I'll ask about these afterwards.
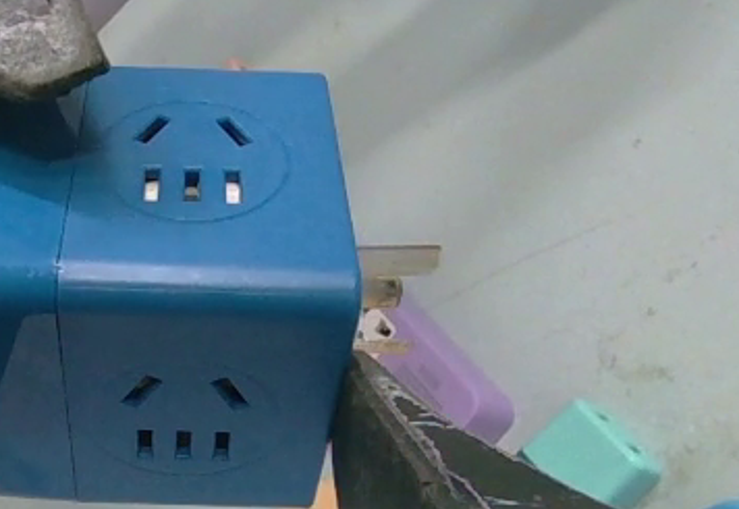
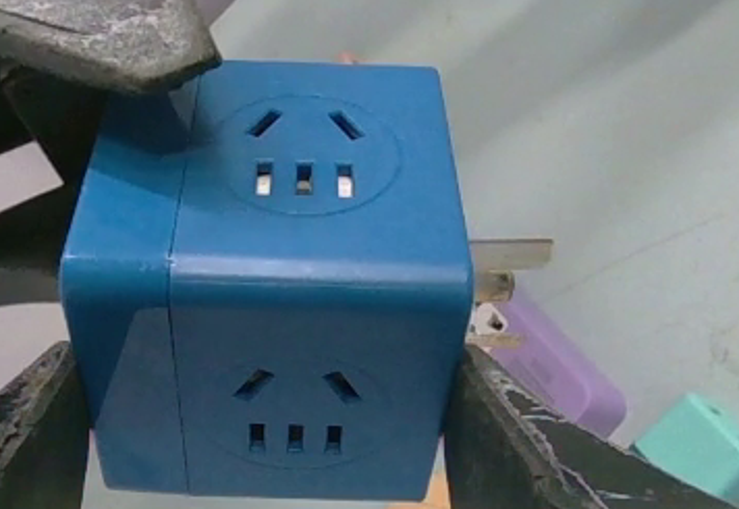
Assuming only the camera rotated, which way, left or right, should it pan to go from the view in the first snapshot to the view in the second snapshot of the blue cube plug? Left.
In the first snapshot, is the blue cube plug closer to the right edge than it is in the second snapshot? No.
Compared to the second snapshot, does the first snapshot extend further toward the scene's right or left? Right.
